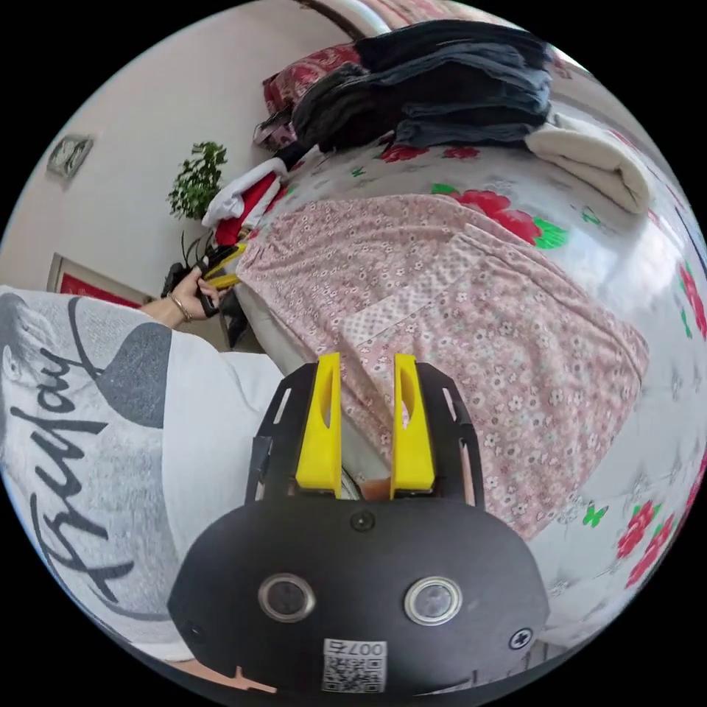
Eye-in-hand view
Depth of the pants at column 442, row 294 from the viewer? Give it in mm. Depth: 236 millimetres.
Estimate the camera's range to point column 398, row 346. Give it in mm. Point column 398, row 346 sits about 241 millimetres away.
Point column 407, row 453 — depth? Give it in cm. Around 6.7 centimetres.
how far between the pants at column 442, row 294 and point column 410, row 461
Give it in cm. Estimated: 22.5 centimetres.
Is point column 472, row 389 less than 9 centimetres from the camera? no
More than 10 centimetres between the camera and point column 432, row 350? yes
